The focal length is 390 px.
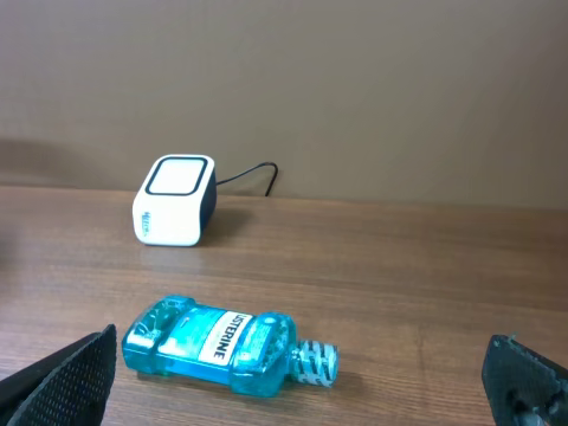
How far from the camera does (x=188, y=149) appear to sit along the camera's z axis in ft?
2.07

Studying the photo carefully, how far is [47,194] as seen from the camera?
26.40 inches

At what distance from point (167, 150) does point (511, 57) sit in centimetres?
52.5

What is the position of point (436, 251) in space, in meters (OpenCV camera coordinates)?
(0.193, 0.049, 0.477)

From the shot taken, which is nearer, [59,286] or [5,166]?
[59,286]

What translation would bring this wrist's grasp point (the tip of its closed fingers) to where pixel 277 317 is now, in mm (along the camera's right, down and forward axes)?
(-9, 49, 212)

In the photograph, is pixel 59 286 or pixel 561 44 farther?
pixel 561 44

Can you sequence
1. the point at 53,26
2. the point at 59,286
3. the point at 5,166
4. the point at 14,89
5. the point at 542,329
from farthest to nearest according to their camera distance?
the point at 5,166 → the point at 14,89 → the point at 53,26 → the point at 59,286 → the point at 542,329

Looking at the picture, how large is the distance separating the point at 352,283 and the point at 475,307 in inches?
5.03

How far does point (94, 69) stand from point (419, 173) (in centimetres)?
52.6

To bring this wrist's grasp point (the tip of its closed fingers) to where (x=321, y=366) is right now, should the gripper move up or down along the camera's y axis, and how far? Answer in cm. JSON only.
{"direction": "down", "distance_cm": 7.8}

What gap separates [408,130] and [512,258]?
226 millimetres

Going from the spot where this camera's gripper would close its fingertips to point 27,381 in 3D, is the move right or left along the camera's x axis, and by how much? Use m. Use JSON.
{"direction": "left", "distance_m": 0.049}

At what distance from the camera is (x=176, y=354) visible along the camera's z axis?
290 millimetres

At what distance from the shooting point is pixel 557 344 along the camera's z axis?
1.092 ft

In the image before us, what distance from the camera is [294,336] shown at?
30.8 cm

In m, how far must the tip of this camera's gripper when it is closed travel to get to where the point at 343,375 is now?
0.24

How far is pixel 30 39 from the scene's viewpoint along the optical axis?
1.940 feet

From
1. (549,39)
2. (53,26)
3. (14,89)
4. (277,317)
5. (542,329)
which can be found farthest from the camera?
(14,89)

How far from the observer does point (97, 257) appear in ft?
1.60

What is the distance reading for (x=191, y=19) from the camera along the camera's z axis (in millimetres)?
540

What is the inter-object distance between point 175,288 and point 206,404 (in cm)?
15.9

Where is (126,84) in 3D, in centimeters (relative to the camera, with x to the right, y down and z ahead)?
(-24.3, -19.8, 59.9)

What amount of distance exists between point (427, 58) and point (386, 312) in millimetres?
349

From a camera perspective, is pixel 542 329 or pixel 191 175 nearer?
pixel 542 329

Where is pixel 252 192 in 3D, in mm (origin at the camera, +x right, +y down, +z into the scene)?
(-51, -35, 647)

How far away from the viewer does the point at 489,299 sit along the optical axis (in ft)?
1.29
